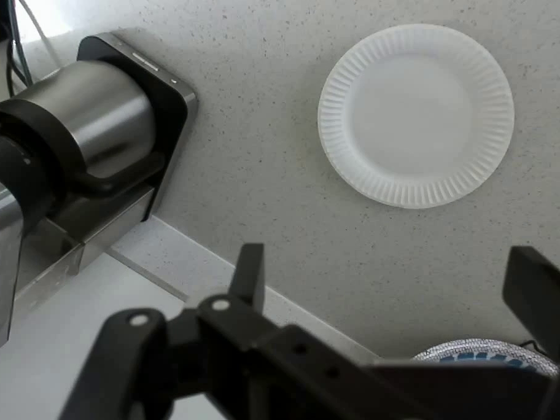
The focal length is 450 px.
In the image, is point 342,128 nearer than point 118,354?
No

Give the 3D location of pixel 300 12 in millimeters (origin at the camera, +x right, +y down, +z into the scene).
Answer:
(24, -230, 526)

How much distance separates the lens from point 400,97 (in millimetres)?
528

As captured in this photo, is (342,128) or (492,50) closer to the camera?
(492,50)

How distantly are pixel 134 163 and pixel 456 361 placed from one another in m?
0.549

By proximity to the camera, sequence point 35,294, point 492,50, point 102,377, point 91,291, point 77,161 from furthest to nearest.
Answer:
point 91,291 → point 35,294 → point 77,161 → point 492,50 → point 102,377

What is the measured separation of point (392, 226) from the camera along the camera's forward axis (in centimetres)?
62.3

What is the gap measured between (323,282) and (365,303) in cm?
7.5

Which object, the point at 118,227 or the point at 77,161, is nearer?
the point at 77,161

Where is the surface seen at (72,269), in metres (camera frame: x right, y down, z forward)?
(-0.301, 0.087, 0.668)

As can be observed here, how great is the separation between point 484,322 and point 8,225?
0.614m

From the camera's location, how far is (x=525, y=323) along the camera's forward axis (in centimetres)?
14.0

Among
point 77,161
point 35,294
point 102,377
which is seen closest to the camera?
point 102,377

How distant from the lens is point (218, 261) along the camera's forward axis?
81.6 cm

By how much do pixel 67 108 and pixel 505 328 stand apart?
65.1 centimetres

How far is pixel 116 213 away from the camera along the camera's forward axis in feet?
2.192

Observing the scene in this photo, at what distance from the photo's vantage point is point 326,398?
0.253 feet

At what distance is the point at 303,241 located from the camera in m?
0.698

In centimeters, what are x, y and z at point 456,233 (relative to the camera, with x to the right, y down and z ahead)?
(23.6, 3.2, 59.1)

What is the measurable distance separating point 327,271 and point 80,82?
0.436 m

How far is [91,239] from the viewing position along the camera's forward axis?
2.110 feet

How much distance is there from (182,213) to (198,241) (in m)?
0.059

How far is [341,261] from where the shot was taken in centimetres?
69.2
